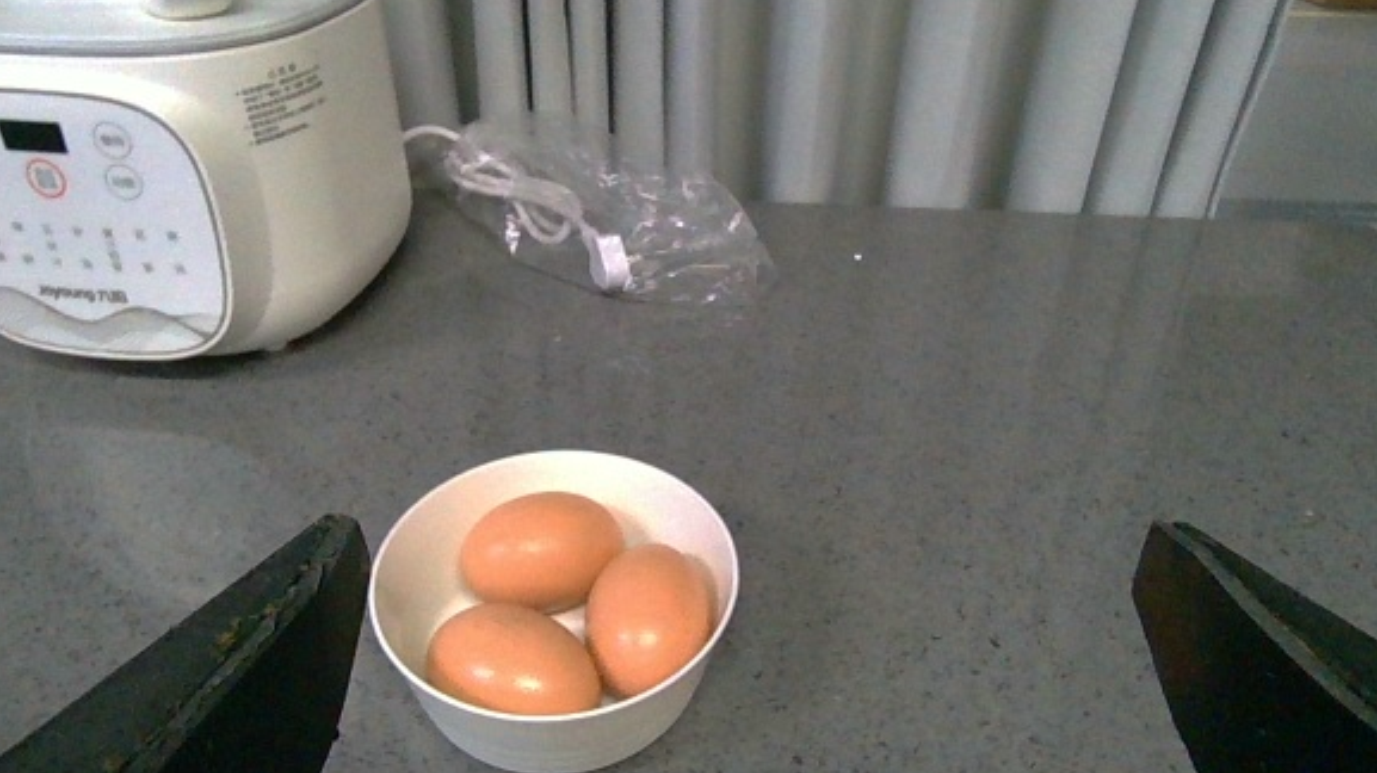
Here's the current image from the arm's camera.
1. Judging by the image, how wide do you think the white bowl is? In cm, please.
That'd be about 11.7 centimeters.
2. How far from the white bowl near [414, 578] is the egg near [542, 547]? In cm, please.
Estimated: 4.5 centimeters.
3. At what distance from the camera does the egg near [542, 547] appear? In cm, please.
It's 33.0 centimeters away.
